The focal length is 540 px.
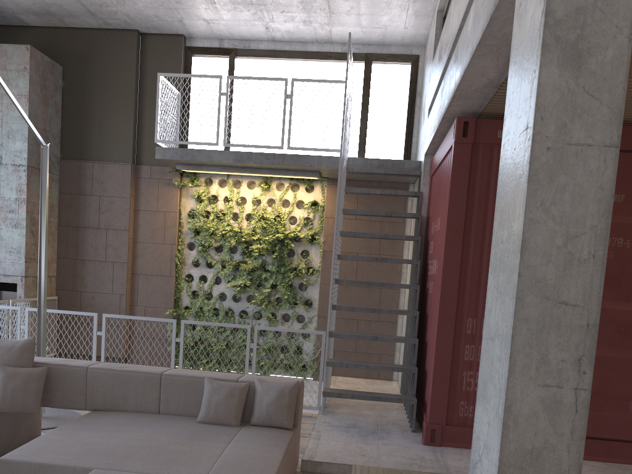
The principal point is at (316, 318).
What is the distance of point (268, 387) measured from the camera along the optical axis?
4185 millimetres

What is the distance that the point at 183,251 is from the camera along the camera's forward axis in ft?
28.3

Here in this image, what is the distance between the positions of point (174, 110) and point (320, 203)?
2568 mm

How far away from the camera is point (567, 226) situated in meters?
2.14

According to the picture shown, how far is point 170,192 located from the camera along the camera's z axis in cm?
842

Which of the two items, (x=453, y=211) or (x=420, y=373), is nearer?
(x=453, y=211)

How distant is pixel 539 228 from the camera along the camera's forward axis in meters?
2.15

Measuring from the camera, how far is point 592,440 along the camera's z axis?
509 cm

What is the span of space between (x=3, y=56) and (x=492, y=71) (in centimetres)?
693

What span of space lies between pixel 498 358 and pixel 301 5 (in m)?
6.42

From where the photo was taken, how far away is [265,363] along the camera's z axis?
857 centimetres

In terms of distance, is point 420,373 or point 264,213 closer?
point 420,373

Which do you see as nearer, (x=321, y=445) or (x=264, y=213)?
(x=321, y=445)

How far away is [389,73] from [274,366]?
4811mm

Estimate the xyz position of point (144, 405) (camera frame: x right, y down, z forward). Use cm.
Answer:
(-138, 70, 436)

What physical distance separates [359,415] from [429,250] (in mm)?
2139

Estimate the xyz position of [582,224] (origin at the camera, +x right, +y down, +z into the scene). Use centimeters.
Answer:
(105, -37, 213)

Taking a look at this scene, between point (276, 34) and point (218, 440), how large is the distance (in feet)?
21.6

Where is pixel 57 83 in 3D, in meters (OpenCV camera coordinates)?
(-3.92, -3.57, 8.21)

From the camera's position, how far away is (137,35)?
8.17 m

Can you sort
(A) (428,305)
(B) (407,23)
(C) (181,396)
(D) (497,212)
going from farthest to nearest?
(B) (407,23), (A) (428,305), (C) (181,396), (D) (497,212)

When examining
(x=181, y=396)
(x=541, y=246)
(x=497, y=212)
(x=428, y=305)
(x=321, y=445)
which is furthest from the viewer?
(x=428, y=305)

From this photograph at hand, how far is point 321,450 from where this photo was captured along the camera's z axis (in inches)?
191
